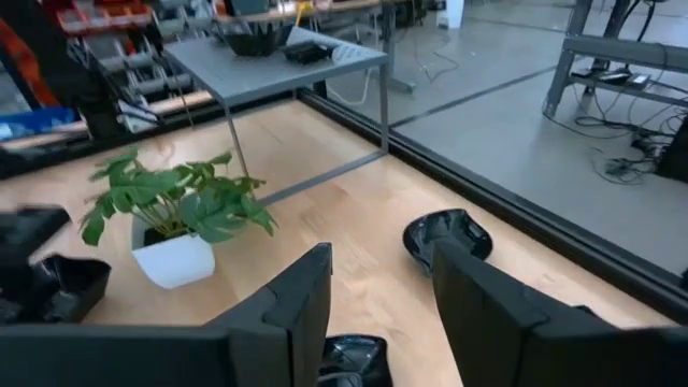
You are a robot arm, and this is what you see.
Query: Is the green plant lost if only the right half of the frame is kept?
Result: yes
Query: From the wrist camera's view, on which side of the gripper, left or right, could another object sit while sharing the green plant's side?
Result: left
